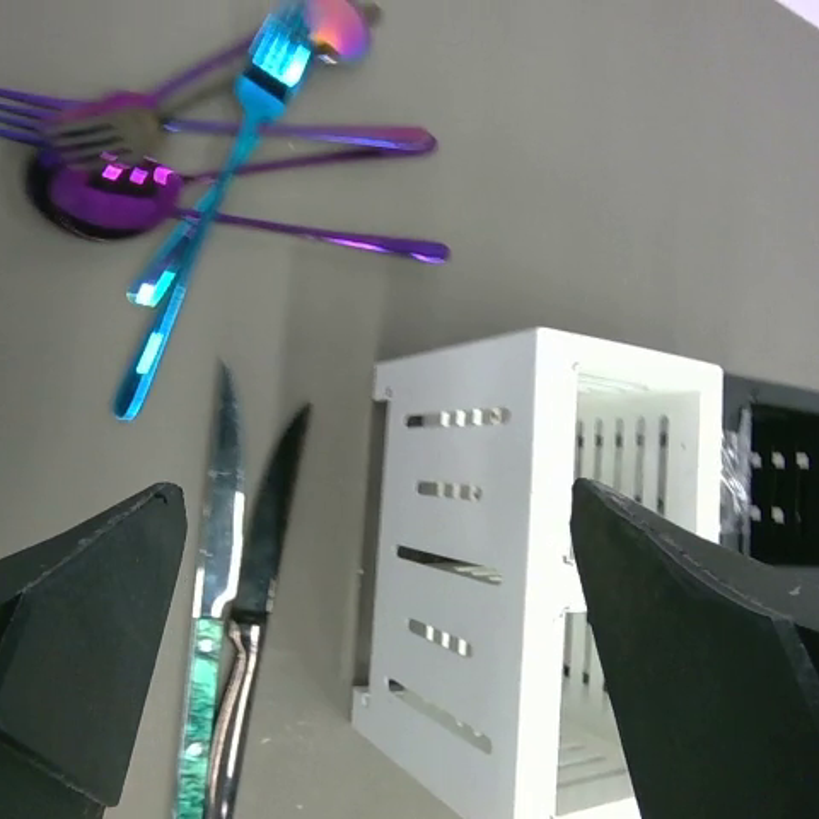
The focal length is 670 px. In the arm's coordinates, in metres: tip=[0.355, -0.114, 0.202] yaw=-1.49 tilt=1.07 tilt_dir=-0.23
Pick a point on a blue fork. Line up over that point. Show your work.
Blue fork: at (272, 77)
Where the gripper would land: (190, 491)
Offset right in the image ≈ 0.026 m
Offset up in the image ≈ 0.195 m
Image right, in the arm's axes = (cos(yaw), sin(yaw)) = (cos(-1.49), sin(-1.49)) = (0.081, -0.997)
Image up, in the arm's axes = (-sin(yaw), cos(yaw)) = (0.997, 0.081)
Move = offset right × image right + offset up × image up = 0.026 × (0.081, -0.997) + 0.195 × (0.997, 0.081) = (0.197, -0.010) m
New position = tip + move = (0.355, -0.114) + (0.197, -0.010) = (0.552, -0.124) m
Distance to move = √(0.197² + (-0.010)²) = 0.197 m
Lined up before moving (within 0.02 m)? 0.197 ≥ 0.02, so no
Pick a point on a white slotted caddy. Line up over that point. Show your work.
White slotted caddy: at (485, 698)
Where the gripper would land: (190, 491)
Offset right in the image ≈ 0.088 m
Offset up in the image ≈ -0.078 m
Image right, in the arm's axes = (cos(yaw), sin(yaw)) = (cos(-1.49), sin(-1.49)) = (0.081, -0.997)
Image up, in the arm's axes = (-sin(yaw), cos(yaw)) = (0.997, 0.081)
Move = offset right × image right + offset up × image up = 0.088 × (0.081, -0.997) + (-0.078) × (0.997, 0.081) = (-0.071, -0.094) m
New position = tip + move = (0.355, -0.114) + (-0.071, -0.094) = (0.284, -0.208) m
Distance to move = √((-0.071)² + (-0.094)²) = 0.118 m
Lined up before moving (within 0.02 m)? 0.118 ≥ 0.02, so no
